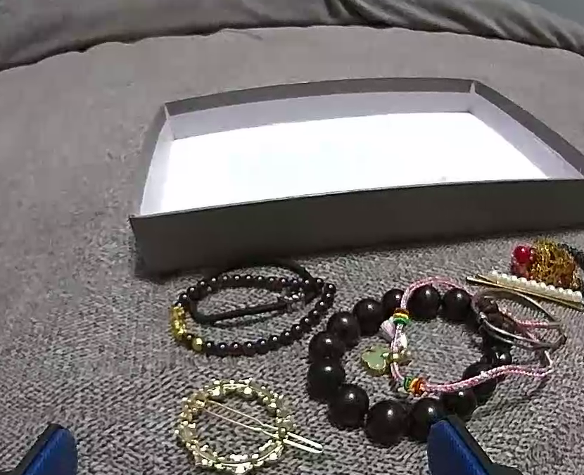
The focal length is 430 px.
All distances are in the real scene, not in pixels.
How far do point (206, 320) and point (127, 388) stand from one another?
4.8cm

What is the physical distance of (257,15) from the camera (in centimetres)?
72.6

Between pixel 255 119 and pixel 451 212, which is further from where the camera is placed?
pixel 255 119

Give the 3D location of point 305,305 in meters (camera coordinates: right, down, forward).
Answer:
(0.006, 0.030, 0.196)

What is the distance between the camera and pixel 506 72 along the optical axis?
56.2 cm

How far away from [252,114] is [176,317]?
8.98 inches

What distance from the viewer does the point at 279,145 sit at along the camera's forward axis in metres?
0.338

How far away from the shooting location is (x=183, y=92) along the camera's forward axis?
0.457m

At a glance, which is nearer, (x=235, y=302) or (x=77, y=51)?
(x=235, y=302)

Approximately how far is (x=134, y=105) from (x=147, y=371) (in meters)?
0.354

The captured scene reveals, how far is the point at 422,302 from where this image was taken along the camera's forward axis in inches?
7.32

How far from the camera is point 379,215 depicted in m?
0.214

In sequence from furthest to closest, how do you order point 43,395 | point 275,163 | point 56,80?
point 56,80, point 275,163, point 43,395

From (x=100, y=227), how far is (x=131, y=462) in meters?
0.166

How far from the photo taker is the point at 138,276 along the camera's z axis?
21.4 cm

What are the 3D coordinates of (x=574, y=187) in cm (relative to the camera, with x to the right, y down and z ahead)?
(17.1, -3.7, 22.3)

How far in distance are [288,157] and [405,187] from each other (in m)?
0.134

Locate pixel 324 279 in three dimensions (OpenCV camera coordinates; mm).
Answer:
(16, 20, 209)

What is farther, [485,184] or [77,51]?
[77,51]

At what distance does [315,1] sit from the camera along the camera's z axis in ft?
2.401

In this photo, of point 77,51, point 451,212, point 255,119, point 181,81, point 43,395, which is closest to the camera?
point 43,395

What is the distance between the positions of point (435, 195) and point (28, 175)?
31.7 cm

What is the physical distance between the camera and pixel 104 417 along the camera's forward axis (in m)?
0.140
